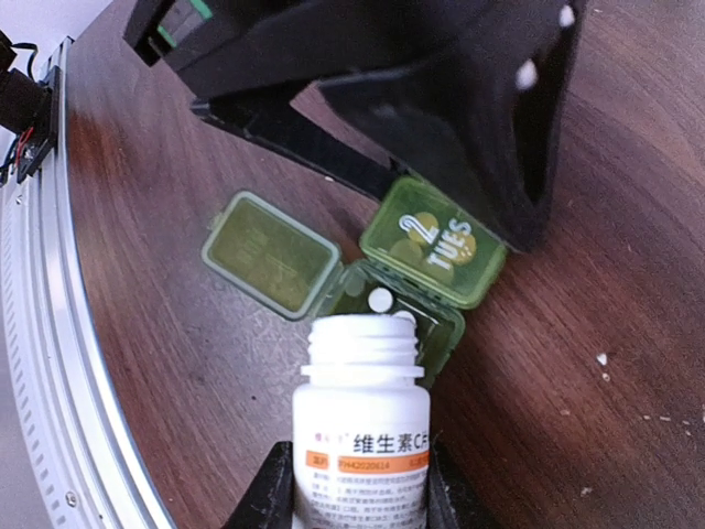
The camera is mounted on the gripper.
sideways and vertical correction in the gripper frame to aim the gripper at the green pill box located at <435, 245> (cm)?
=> 2.0 right and 5.1 up
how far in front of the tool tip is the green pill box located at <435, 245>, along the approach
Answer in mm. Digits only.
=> 32
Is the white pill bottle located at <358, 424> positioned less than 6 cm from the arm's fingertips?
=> yep
